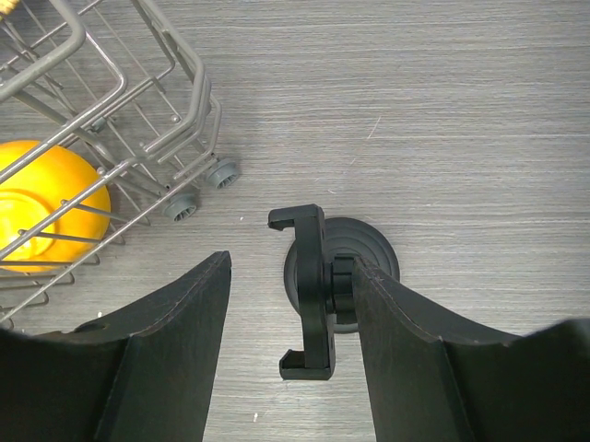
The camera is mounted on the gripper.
more remote of point (569,308) and the phone stand at (312,285) ... Point (569,308).
estimated depth of point (120,271) ... 14 inches.
farther item, point (427,394) vs point (218,75) ... Point (218,75).
point (477,259) depth from viewpoint ... 14 inches.
